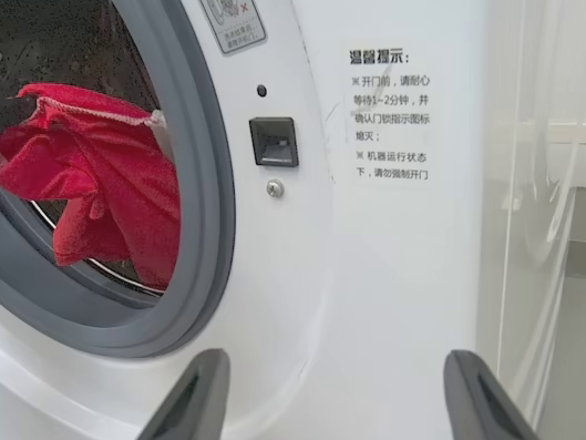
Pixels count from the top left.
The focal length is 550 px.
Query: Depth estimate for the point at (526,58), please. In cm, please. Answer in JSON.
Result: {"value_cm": 21.4}
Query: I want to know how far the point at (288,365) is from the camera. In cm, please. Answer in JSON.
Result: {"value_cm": 29.2}
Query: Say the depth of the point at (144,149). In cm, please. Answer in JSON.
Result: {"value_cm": 32.8}
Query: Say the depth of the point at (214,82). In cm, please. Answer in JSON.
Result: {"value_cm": 25.0}
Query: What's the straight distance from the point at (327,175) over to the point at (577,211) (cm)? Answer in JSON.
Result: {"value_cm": 90.8}
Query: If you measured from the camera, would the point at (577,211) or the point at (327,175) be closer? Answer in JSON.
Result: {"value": "point at (327,175)"}
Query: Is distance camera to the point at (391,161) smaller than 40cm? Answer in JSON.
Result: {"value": true}
